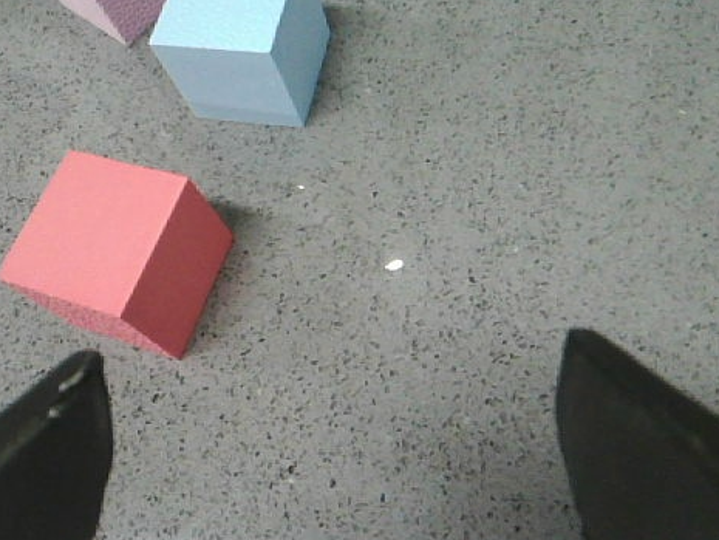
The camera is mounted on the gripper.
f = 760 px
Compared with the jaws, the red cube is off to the left.
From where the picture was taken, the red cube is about 29.9 centimeters away.
